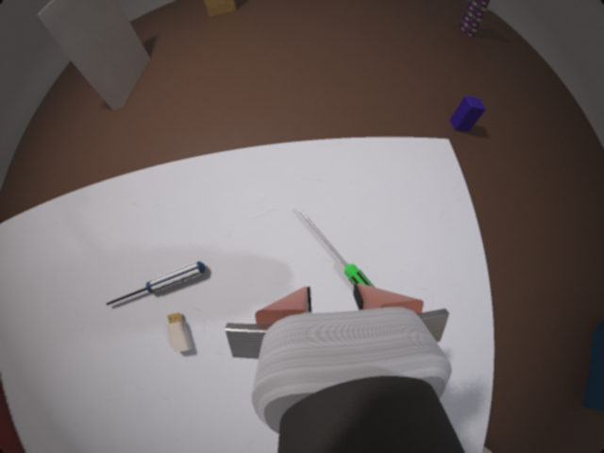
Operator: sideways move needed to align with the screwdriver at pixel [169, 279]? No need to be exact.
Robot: 15cm to the left
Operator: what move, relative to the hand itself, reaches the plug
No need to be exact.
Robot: 14cm to the left, then 6cm down, then 1cm forward
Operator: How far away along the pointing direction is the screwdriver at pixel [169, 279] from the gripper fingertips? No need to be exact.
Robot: Approximately 4cm
